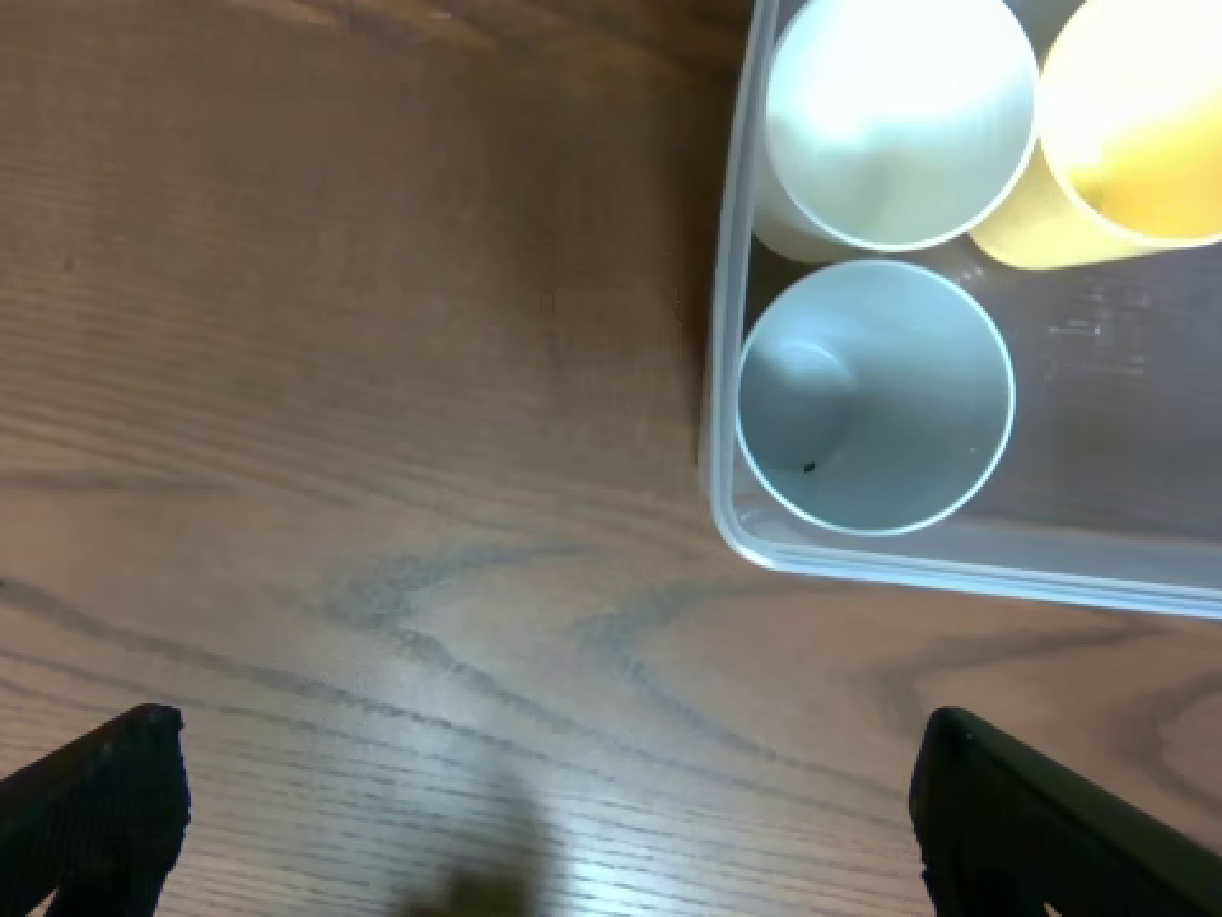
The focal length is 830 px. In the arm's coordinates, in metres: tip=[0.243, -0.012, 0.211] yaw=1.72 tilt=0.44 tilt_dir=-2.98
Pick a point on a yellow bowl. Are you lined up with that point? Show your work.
Yellow bowl: at (1185, 80)
Spot straight below the gripper: (537, 540)
Gap right in the picture: about 0.191 m
Gap up in the picture: about 0.144 m
Picture right, in the arm's axes = (cos(yaw), sin(yaw)) = (cos(1.72), sin(1.72)) = (-0.149, 0.989)
Picture up, in the arm's axes = (-sin(yaw), cos(yaw)) = (-0.989, -0.149)
Move = gap right * picture right + gap up * picture up = 0.191 * (-0.149, 0.989) + 0.144 * (-0.989, -0.149) = (-0.171, 0.167) m
New position = tip + move = (0.243, -0.012) + (-0.171, 0.167) = (0.072, 0.155) m
Length of the move = sqrt((-0.171)^2 + 0.167^2) = 0.239 m
Lined up (within 0.02 m)? 0.239 >= 0.02, so no
